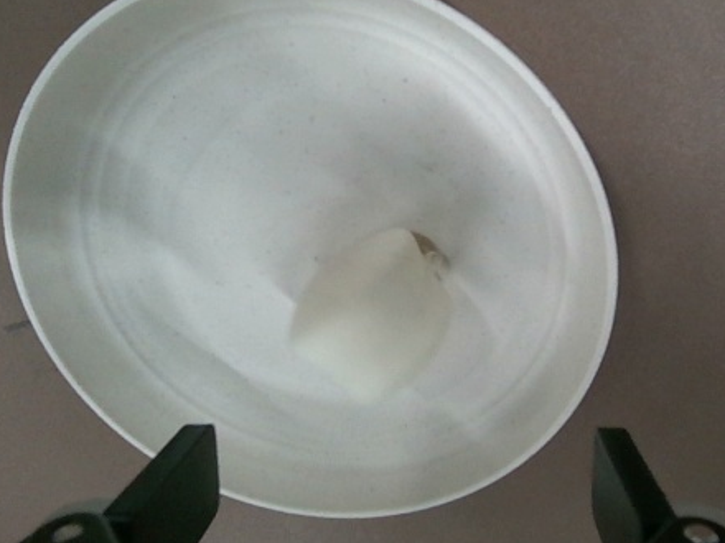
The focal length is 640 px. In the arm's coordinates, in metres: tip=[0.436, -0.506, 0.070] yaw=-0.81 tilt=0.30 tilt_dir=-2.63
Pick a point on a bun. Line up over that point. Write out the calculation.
Bun: at (376, 313)
Going straight down, the gripper lands at: (427, 343)
Offset right in the picture ≈ -0.016 m
Offset up in the picture ≈ 0.014 m
Picture right, in the arm's axes = (cos(yaw), sin(yaw)) = (cos(-0.81), sin(-0.81)) = (0.689, -0.724)
Picture up, in the arm's axes = (-sin(yaw), cos(yaw)) = (0.724, 0.689)
Move = offset right × picture right + offset up × picture up = -0.016 × (0.689, -0.724) + 0.014 × (0.724, 0.689) = (-0.001, 0.021) m
Target = tip + move = (0.436, -0.506) + (-0.001, 0.021) = (0.435, -0.485) m
Distance to move = √((-0.001)² + 0.021²) = 0.021 m
Lined up before moving (within 0.02 m)? 0.021 ≥ 0.02, so no
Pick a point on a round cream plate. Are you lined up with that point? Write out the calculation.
Round cream plate: at (46, 152)
Going straight down, the gripper lands at: (427, 343)
Offset right in the picture ≈ -0.117 m
Offset up in the picture ≈ 0.069 m
Picture right, in the arm's axes = (cos(yaw), sin(yaw)) = (cos(-0.81), sin(-0.81)) = (0.689, -0.724)
Picture up, in the arm's axes = (-sin(yaw), cos(yaw)) = (0.724, 0.689)
Move = offset right × picture right + offset up × picture up = -0.117 × (0.689, -0.724) + 0.069 × (0.724, 0.689) = (-0.031, 0.132) m
Target = tip + move = (0.436, -0.506) + (-0.031, 0.132) = (0.405, -0.374) m
Distance to move = √((-0.031)² + 0.132²) = 0.136 m
Lined up (within 0.02 m)? 0.136 ≥ 0.02, so no
